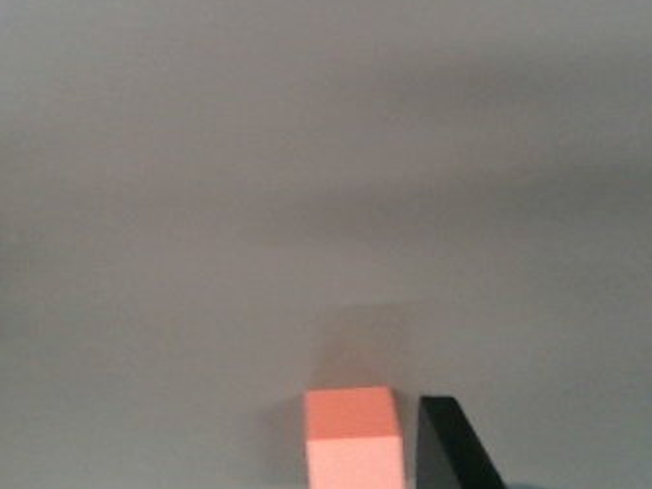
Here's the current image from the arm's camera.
Q1. Going 680mm along the direction the fingers point: short of the orange block still?
[A] No
[B] Yes
A1. [A]

Q2. Please state the horizontal and vertical adjustment that aligns the gripper's axis with the orange block.
[A] 82mm to the left, 174mm down
[B] 82mm to the right, 174mm up
[C] 82mm to the right, 174mm down
[D] 82mm to the left, 174mm up
A2. [C]

